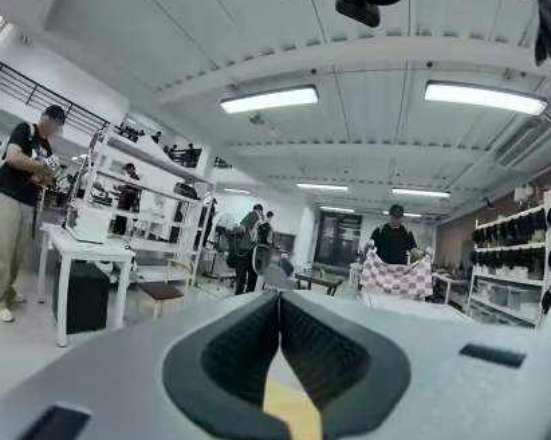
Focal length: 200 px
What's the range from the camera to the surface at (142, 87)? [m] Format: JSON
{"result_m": 2.36}

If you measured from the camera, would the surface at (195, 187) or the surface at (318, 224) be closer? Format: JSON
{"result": "surface at (195, 187)"}

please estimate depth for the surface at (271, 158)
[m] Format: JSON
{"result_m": 4.53}

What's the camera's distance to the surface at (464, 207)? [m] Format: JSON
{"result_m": 4.14}

